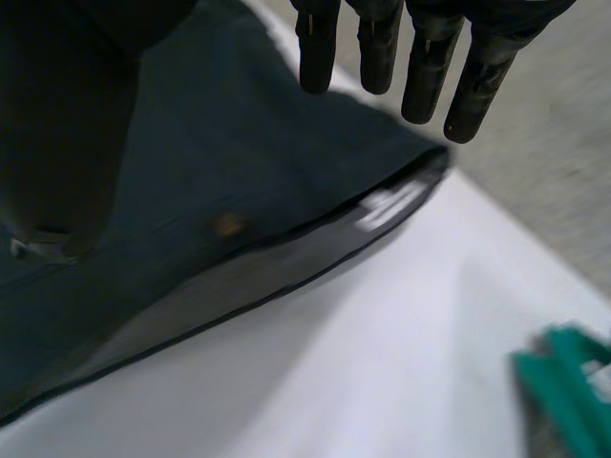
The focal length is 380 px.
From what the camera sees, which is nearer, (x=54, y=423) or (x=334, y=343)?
(x=54, y=423)

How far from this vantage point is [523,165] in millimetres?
576

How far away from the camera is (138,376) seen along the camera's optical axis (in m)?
0.187

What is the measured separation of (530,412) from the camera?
12.24 inches

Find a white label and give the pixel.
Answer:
(391, 204)

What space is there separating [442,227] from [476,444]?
0.823 ft

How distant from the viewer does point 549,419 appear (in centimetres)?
27.9

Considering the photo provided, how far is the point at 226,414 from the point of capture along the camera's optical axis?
0.195m

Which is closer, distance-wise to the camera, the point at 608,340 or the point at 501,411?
the point at 501,411

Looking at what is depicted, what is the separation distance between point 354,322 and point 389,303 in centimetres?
4.8

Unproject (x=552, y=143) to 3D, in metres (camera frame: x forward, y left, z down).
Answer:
(0.546, -0.366, -0.121)

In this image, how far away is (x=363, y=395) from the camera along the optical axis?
24.2 centimetres

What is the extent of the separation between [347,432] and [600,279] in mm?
561

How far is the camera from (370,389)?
0.813ft

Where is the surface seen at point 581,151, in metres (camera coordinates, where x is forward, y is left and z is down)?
(0.530, -0.398, -0.106)

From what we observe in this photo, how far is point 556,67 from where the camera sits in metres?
0.511

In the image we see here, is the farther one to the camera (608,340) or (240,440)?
(608,340)

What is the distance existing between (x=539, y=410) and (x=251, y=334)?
263mm
